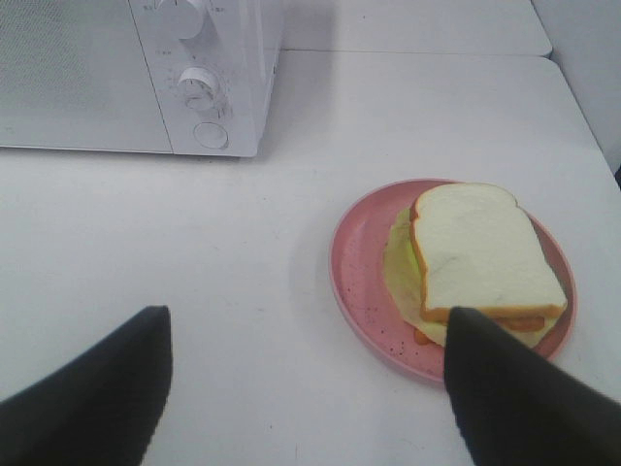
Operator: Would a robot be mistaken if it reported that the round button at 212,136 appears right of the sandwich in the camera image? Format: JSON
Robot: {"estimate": "yes"}
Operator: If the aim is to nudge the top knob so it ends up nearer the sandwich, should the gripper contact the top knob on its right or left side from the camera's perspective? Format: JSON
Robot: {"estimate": "left"}
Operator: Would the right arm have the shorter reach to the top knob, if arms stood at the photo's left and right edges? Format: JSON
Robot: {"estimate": "no"}
